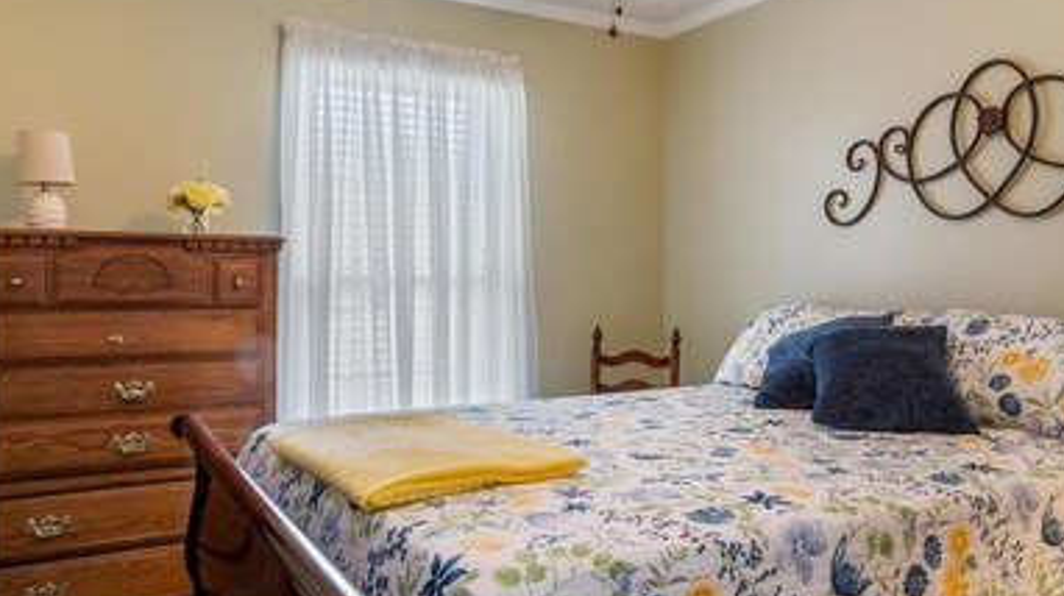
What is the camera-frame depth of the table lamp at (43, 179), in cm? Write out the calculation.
Edges: (46, 129), (46, 228)
True size parallel to the image plane ≈ 34.0 cm
Apparent size = 228 − 129 = 99 px
Focal length ≈ 860 px
Distance from the camera = focal length × true size ÷ apparent size = 860 × 34.0 ÷ 99 = 295.4 cm
